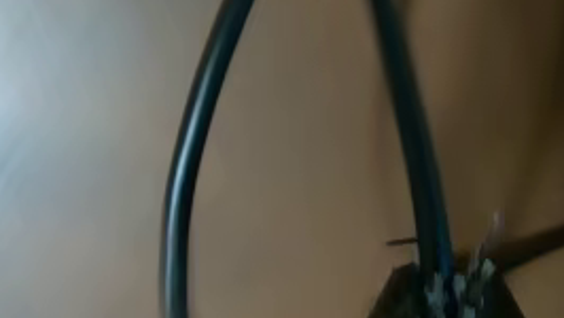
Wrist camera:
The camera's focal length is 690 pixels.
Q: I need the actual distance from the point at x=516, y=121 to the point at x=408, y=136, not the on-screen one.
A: 38 mm
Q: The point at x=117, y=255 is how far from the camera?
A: 225 mm
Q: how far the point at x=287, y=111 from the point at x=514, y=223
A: 87 mm
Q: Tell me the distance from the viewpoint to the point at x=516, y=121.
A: 221 mm
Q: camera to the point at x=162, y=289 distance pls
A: 228 mm
